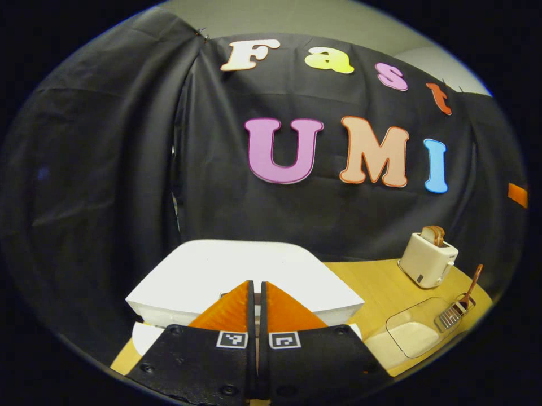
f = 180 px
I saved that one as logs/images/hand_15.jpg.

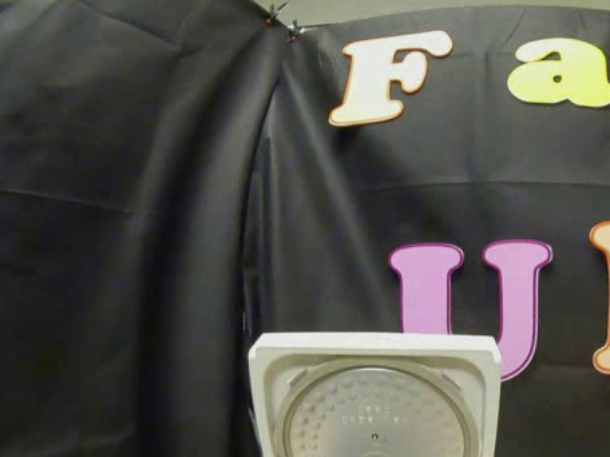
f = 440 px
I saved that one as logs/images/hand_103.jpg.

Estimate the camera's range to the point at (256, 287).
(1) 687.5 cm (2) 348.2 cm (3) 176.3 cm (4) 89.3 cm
4
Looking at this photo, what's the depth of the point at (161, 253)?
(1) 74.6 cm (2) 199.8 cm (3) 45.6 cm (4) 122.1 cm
1
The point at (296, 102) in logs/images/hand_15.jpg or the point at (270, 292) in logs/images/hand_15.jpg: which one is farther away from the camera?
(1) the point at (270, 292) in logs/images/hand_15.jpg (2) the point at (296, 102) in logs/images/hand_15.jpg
2
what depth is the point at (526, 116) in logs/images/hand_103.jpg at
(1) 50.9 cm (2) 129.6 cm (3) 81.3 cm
3
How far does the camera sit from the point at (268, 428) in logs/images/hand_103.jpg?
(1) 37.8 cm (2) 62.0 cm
1
